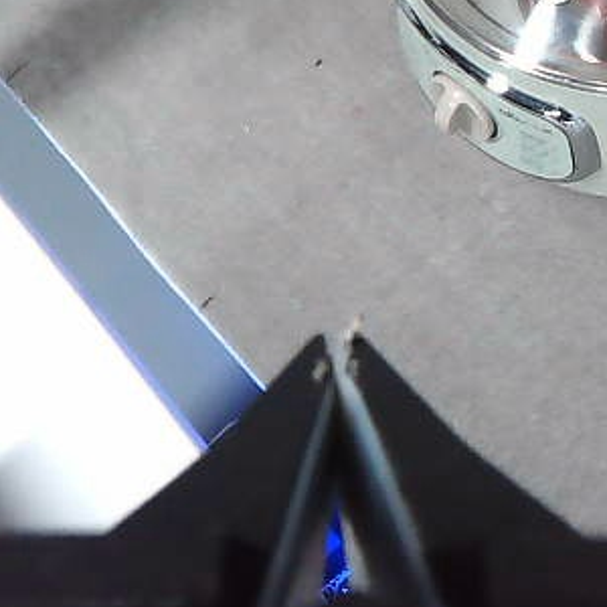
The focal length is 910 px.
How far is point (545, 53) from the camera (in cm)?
36.5
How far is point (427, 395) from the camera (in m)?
0.461
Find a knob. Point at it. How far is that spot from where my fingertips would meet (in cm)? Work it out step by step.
Where the fingertips would meet: at (336, 357), depth ≈ 13.4 cm
Knob: at (458, 112), depth ≈ 41.0 cm
Ahead = object depth − fingertip depth = 41.0 − 13.4 = 27.6 cm
Right of the fingertips ≈ 5.4 cm
Down from the fingertips ≈ -5.7 cm
Total distance = √(ahead² + right² + down²) = √(27.6² + 5.4² + (-5.7)²) = 28.7 cm
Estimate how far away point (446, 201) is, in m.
0.496
